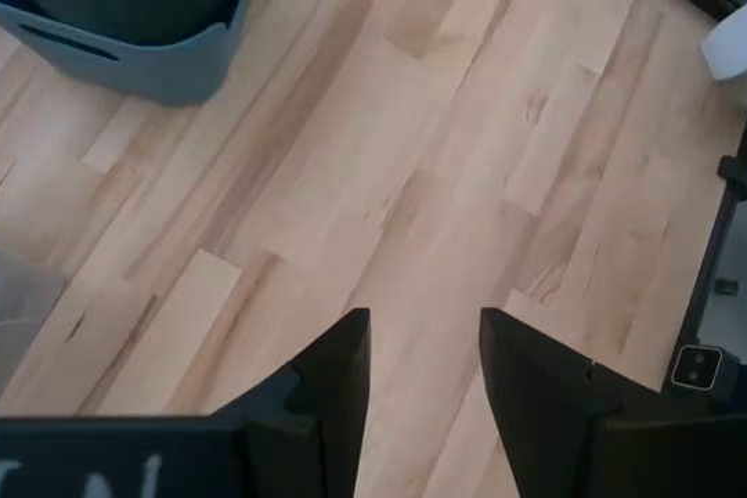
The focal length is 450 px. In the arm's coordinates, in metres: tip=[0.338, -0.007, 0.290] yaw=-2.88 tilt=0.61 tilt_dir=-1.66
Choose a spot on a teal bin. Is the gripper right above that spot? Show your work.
Teal bin: at (169, 74)
Spot straight below the gripper: (321, 346)
Offset right in the image ≈ -0.125 m
Offset up in the image ≈ 0.193 m
Image right, in the arm's axes = (cos(yaw), sin(yaw)) = (cos(-2.88), sin(-2.88)) = (-0.966, -0.259)
Image up, in the arm's axes = (-sin(yaw), cos(yaw)) = (0.259, -0.966)
Move = offset right * image right + offset up * image up = -0.125 * (-0.966, -0.259) + 0.193 * (0.259, -0.966) = (0.171, -0.154) m
New position = tip + move = (0.338, -0.007) + (0.171, -0.154) = (0.509, -0.161) m
Distance to move = sqrt(0.171^2 + (-0.154)^2) = 0.230 m
Lined up (within 0.02 m)? 0.230 >= 0.02, so no
